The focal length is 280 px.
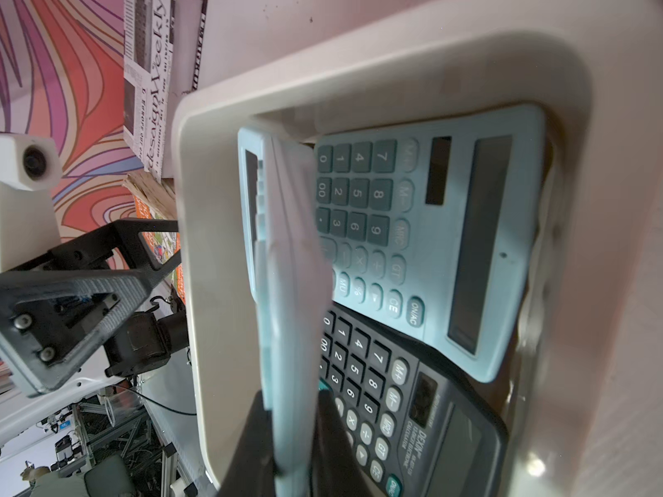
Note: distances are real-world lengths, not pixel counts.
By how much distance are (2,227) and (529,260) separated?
30.3 centimetres

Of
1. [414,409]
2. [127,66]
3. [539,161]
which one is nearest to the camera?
[539,161]

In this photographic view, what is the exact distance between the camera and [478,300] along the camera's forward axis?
148 millimetres

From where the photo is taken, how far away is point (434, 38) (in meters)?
0.084

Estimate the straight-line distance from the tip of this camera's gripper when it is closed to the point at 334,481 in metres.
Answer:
0.043

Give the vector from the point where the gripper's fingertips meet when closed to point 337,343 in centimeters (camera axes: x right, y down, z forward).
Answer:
(1.4, 2.2, 13.5)

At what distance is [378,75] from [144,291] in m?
0.165

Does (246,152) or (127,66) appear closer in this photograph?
(246,152)

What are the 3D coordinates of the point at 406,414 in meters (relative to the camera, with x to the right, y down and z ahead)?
(0.048, 0.103, 0.193)

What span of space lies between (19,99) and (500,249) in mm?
697

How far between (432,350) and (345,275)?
7.1 centimetres

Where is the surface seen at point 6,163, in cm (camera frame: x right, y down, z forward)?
(-20.7, -5.1, 15.3)

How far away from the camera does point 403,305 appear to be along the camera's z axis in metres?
0.180

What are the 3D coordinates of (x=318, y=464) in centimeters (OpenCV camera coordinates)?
(-0.3, 4.3, 6.0)

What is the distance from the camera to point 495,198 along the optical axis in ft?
0.448

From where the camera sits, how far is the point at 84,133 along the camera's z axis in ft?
1.608

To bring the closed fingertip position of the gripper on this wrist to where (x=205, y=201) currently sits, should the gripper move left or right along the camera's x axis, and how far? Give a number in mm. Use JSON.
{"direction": "left", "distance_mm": 85}

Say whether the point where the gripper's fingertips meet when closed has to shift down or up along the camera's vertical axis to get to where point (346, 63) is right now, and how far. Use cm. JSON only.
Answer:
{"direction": "up", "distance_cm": 11.3}

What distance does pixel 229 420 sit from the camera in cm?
24.7

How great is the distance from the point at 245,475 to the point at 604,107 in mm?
109

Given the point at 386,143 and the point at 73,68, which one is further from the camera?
the point at 73,68

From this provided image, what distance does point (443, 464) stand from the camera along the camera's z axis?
17.4cm

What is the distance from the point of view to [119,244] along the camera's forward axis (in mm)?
239

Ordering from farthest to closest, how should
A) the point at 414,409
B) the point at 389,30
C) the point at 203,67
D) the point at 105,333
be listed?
the point at 203,67 > the point at 414,409 > the point at 105,333 > the point at 389,30

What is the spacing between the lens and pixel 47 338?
0.142 metres

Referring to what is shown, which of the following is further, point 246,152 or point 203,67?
point 203,67
